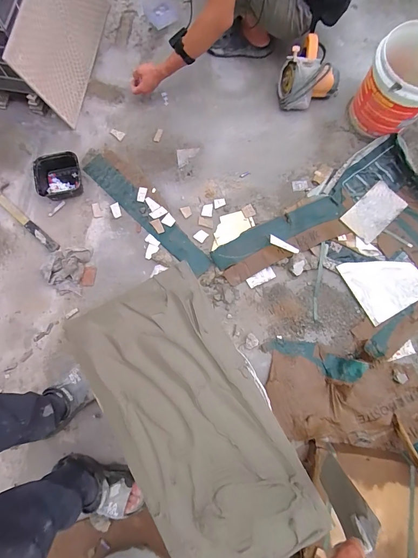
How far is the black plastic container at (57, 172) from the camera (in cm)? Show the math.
Opposite edges: (33, 176), (81, 176)
Actual size across the view ≈ 17.4 cm
Apparent size = 81 − 33 = 48 px
Focal length ≈ 310 px
Depth = focal length × actual size / apparent size = 310 × 17.4 / 48 = 112.4 cm
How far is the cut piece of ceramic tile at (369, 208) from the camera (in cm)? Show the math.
Opposite edges: (394, 192), (353, 233)
Actual size across the view ≈ 21.3 cm
Apparent size = √((394 − 353)² + (233 − 192)²) = 58 px
Depth = focal length × actual size / apparent size = 310 × 21.3 / 58 = 113.8 cm
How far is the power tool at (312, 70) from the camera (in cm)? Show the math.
Opposite edges: (308, 34), (308, 107)
Actual size across the view ≈ 28.1 cm
Apparent size = 107 − 34 = 73 px
Depth = focal length × actual size / apparent size = 310 × 28.1 / 73 = 119.3 cm
